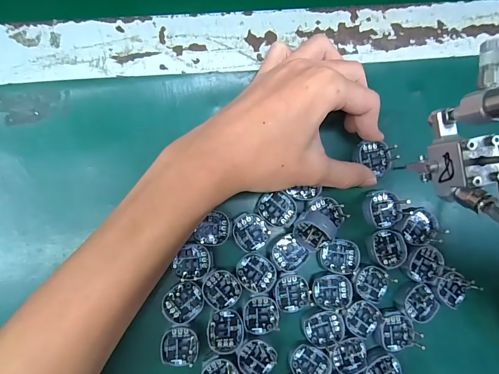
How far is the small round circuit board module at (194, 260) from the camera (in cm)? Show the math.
Opposite edges: (171, 263), (212, 263)
Actual span ≈ 2.8 cm
Apparent span = 212 - 171 = 41 px
Focal length ≈ 320 px
Depth = focal length * actual span / apparent span = 320 * 2.8 / 41 = 21.9 cm
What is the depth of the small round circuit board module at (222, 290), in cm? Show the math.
Opposite edges: (201, 290), (242, 290)
Actual span ≈ 2.9 cm
Apparent span = 242 - 201 = 41 px
Depth = focal length * actual span / apparent span = 320 * 2.9 / 41 = 22.6 cm
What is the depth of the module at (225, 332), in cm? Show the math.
Opposite edges: (225, 309), (225, 354)
Actual span ≈ 3.1 cm
Apparent span = 354 - 309 = 45 px
Depth = focal length * actual span / apparent span = 320 * 3.1 / 45 = 22.0 cm
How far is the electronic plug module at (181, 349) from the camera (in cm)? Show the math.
Opposite edges: (179, 326), (179, 366)
Actual span ≈ 2.7 cm
Apparent span = 366 - 326 = 40 px
Depth = focal length * actual span / apparent span = 320 * 2.7 / 40 = 21.6 cm
